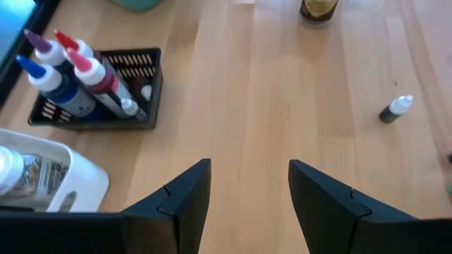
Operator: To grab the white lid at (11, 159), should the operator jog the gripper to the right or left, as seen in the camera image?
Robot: Left
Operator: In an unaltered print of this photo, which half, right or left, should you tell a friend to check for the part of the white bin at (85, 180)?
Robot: Left
